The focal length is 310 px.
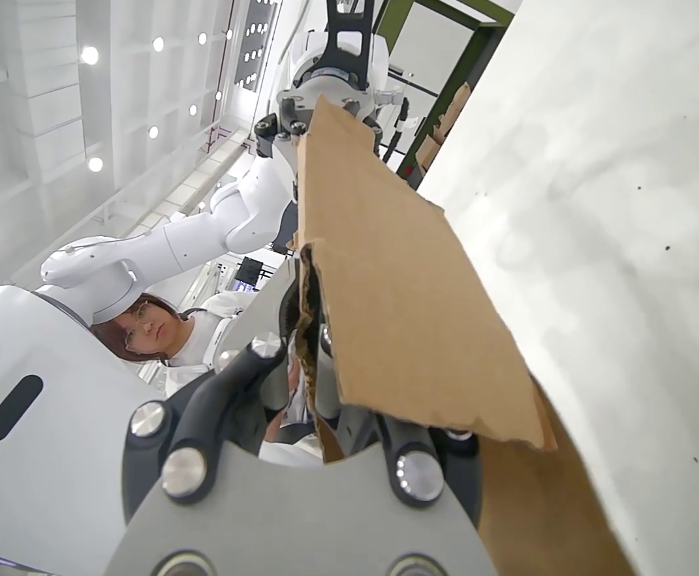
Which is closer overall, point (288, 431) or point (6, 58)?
point (288, 431)

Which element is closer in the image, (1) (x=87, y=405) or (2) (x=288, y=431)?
(1) (x=87, y=405)

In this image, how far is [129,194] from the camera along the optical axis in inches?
173.42

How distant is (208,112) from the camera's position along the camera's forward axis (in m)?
5.650

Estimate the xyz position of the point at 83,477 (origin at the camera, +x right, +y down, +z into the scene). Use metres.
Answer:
(-0.279, 0.203, 0.299)

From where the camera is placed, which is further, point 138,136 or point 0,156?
point 138,136

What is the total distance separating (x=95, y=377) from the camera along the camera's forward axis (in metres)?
0.345

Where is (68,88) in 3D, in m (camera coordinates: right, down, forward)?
(-3.334, -2.355, 2.961)

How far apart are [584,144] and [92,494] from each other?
59.8 centimetres

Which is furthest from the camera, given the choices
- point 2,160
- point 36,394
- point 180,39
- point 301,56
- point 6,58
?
point 180,39

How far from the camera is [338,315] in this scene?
0.079 m

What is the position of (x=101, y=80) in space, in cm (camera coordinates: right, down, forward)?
(-318.8, -265.5, 327.6)

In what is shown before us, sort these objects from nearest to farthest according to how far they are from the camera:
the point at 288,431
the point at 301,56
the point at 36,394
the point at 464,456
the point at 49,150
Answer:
the point at 464,456
the point at 301,56
the point at 36,394
the point at 288,431
the point at 49,150

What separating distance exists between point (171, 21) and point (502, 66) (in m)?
5.712

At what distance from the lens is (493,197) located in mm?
392

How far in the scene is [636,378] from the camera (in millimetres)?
208

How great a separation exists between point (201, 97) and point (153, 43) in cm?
151.5

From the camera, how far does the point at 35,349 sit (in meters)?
0.298

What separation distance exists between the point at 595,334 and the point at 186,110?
21.663 feet

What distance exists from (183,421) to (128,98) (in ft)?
17.991

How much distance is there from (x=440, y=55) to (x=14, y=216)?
4.593 m

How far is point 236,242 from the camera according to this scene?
1.539 ft

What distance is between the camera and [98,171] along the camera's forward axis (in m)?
3.809
